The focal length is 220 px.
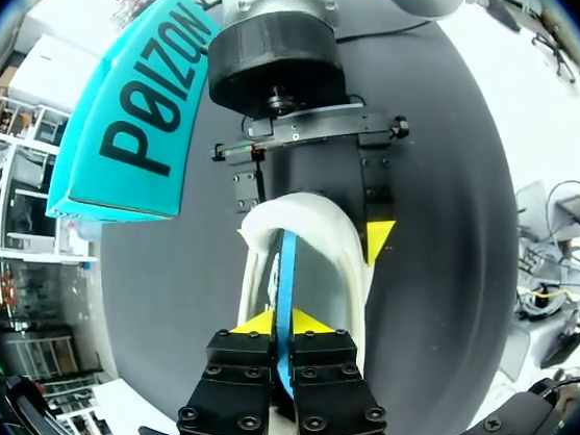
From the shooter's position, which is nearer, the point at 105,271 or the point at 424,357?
the point at 424,357

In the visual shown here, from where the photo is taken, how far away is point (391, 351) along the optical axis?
161 mm

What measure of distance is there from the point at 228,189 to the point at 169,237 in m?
0.117

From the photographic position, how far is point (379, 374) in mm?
159

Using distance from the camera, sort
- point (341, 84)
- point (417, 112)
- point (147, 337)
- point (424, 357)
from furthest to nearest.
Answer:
1. point (147, 337)
2. point (417, 112)
3. point (424, 357)
4. point (341, 84)

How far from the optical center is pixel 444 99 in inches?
6.69

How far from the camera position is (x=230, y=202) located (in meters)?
0.240

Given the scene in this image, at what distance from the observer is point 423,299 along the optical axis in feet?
0.521

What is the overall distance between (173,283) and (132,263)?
12.1cm

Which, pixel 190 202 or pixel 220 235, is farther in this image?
pixel 190 202

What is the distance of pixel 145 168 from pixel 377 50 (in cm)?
31.9

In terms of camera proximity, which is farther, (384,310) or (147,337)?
(147,337)

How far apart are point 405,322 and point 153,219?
0.338 m

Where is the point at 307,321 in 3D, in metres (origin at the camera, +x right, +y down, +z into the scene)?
(0.009, 0.050, 0.099)

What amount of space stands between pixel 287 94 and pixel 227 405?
128 mm

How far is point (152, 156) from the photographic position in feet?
0.728

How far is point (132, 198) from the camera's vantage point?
0.654 feet

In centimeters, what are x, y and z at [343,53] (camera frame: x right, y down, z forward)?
(6.9, -21.0, 21.7)

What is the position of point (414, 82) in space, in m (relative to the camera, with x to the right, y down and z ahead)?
(0.140, -0.152, 0.183)

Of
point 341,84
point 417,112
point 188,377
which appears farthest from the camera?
point 188,377

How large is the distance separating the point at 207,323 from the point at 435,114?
349mm

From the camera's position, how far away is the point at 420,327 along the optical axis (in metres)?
0.155

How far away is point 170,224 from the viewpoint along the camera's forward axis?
273 millimetres
